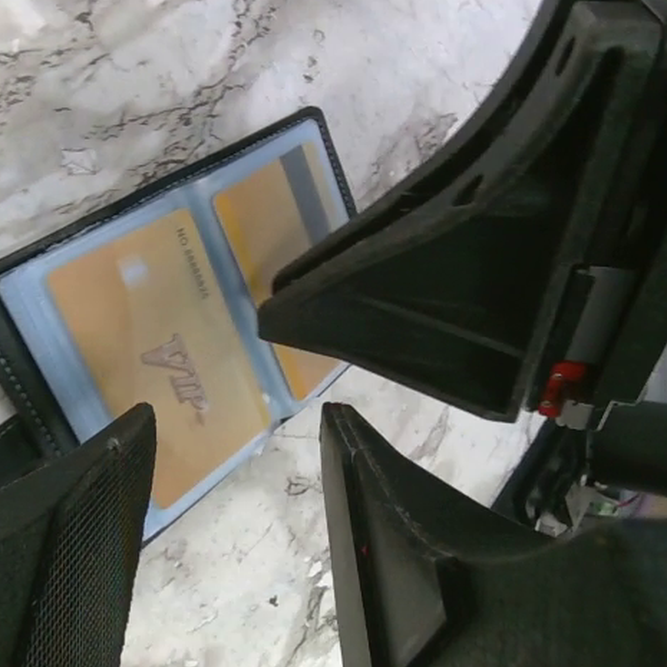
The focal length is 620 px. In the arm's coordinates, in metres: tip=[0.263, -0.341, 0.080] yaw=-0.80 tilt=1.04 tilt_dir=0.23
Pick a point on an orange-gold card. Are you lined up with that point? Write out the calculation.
Orange-gold card: pixel (138, 296)
Where the gripper would land if it went straight down: (121, 393)
Offset right in the image ≈ 0.007 m
Offset up in the image ≈ 0.030 m
Image right, in the arm's axes = (cos(yaw), sin(yaw)) = (cos(-0.80), sin(-0.80)) = (0.697, -0.717)
Image up, in the arm's axes = (-sin(yaw), cos(yaw)) = (0.717, 0.697)
Move = offset right * image right + offset up * image up = 0.007 * (0.697, -0.717) + 0.030 * (0.717, 0.697) = (0.026, 0.016) m
New position = tip + move = (0.263, -0.341) + (0.026, 0.016) = (0.289, -0.325) m
Length of the move = sqrt(0.026^2 + 0.016^2) = 0.031 m
Lined up (within 0.02 m)? 0.031 >= 0.02, so no
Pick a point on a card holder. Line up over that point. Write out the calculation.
Card holder: pixel (214, 205)
Where the gripper would land if it went straight down: (121, 393)
Offset right in the image ≈ 0.036 m
Offset up in the image ≈ 0.061 m
Image right, in the arm's axes = (cos(yaw), sin(yaw)) = (cos(-0.80), sin(-0.80)) = (0.697, -0.717)
Image up, in the arm's axes = (-sin(yaw), cos(yaw)) = (0.717, 0.697)
Move = offset right * image right + offset up * image up = 0.036 * (0.697, -0.717) + 0.061 * (0.717, 0.697) = (0.069, 0.017) m
New position = tip + move = (0.263, -0.341) + (0.069, 0.017) = (0.332, -0.324) m
Length of the move = sqrt(0.069^2 + 0.017^2) = 0.071 m
Lined up before the move (within 0.02 m)? 0.071 >= 0.02, so no
